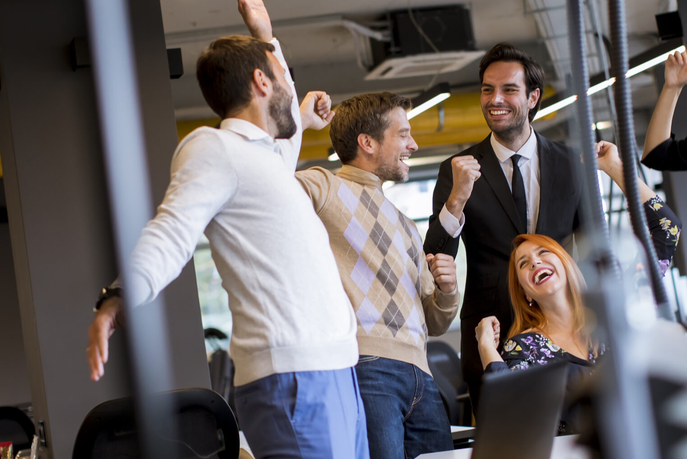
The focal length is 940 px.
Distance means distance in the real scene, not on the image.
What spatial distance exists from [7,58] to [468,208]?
9.91ft

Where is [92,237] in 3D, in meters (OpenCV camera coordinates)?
(-1.26, 0.04, 4.79)

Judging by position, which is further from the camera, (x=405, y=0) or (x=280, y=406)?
(x=405, y=0)

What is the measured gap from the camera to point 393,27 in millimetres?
7968

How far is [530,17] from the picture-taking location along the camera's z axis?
28.0 feet

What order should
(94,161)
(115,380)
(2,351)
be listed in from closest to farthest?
(94,161) < (115,380) < (2,351)

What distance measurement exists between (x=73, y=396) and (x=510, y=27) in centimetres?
566

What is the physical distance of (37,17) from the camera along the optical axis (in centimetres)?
489

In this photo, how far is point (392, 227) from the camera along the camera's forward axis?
2.54 m

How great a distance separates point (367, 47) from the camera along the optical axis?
347 inches

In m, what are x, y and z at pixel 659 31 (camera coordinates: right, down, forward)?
(1.64, -1.03, 4.81)

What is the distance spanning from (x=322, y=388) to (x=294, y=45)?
7.20 metres

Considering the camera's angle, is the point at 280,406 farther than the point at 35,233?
No

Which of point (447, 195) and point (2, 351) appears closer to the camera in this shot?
point (447, 195)

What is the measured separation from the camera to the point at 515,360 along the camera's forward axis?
254 centimetres

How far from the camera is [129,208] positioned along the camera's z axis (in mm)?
745

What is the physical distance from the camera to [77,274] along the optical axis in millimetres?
4884

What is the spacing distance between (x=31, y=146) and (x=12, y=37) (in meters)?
0.57

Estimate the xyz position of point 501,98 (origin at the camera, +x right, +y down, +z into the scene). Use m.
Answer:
(0.46, -0.38, 2.72)

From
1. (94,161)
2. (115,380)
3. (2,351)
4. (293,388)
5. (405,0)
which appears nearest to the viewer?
(94,161)

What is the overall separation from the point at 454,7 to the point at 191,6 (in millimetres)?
2298

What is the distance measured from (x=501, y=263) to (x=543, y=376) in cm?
141

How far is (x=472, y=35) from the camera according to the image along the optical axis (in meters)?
8.14
